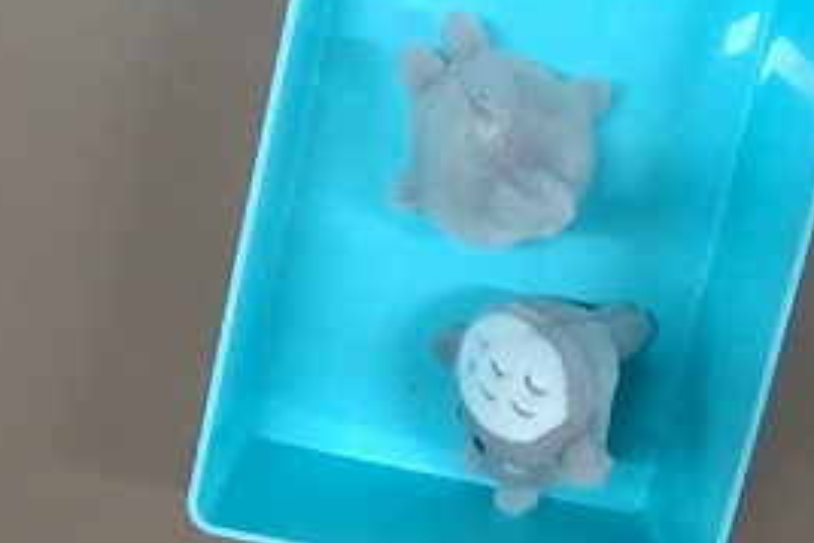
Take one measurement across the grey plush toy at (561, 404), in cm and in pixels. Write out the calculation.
Real size ≈ 9.1 cm
Opposite edges: (534, 298), (581, 483)
Apparent size = √((581 - 534)² + (483 - 298)²) = 191 px
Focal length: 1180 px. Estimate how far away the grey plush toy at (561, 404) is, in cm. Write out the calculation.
Distance from the camera = focal length × real size / apparent size = 1180 × 9.1 / 191 = 56.2 cm
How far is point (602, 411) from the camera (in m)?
0.562
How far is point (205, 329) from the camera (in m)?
0.616
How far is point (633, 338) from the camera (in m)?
0.607
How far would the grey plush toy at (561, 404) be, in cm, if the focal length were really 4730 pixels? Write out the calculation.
Distance from the camera = focal length × real size / apparent size = 4730 × 9.1 / 191 = 225.4 cm
